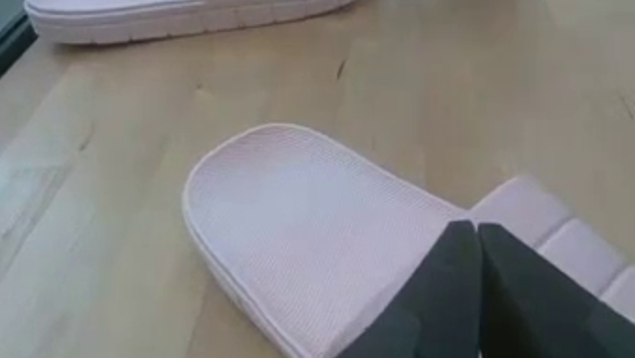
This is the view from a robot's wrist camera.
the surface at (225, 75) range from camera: 15.7 inches.
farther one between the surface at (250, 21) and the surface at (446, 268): The surface at (250, 21).
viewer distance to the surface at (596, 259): 6.9 inches.
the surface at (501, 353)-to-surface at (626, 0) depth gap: 12.5 inches.
